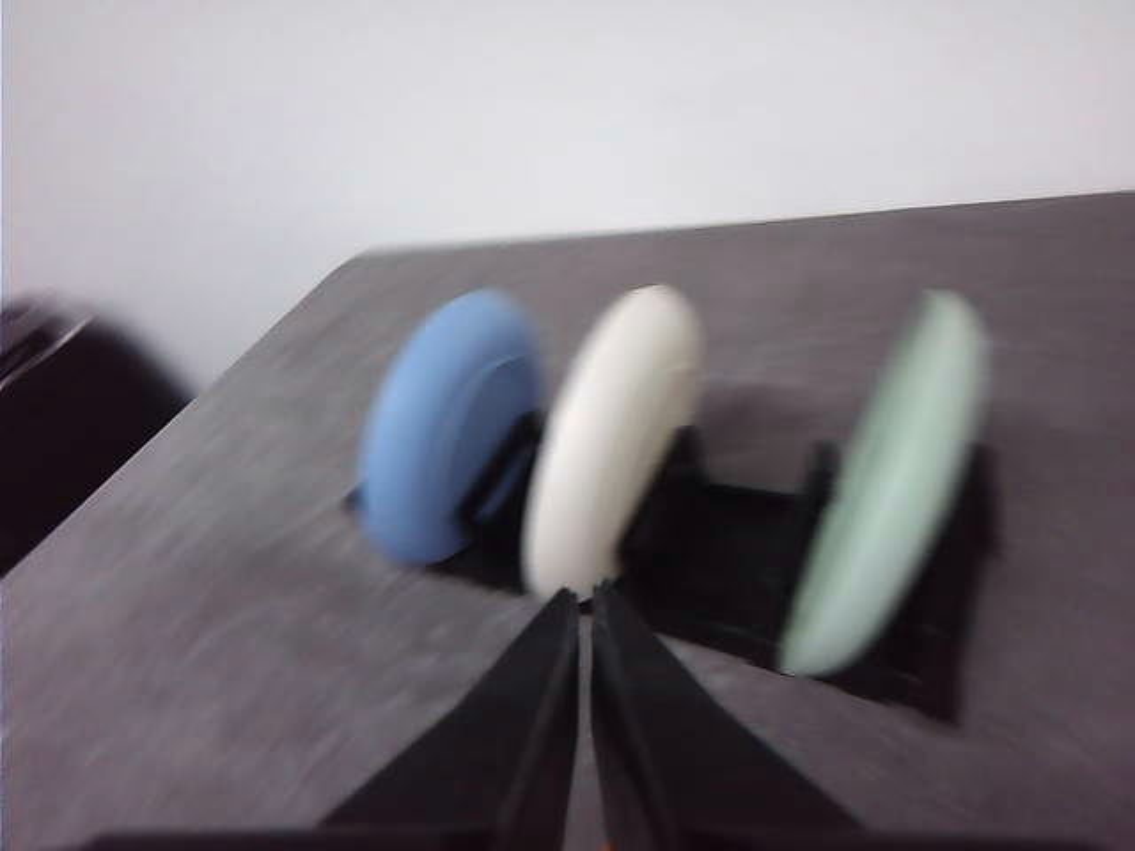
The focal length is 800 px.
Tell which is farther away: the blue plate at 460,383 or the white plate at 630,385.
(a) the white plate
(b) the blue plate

b

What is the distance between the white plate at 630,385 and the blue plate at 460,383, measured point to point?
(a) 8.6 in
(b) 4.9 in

b

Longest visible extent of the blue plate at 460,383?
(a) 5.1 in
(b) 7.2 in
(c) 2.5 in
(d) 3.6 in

b

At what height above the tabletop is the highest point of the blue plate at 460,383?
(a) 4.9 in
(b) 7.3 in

b

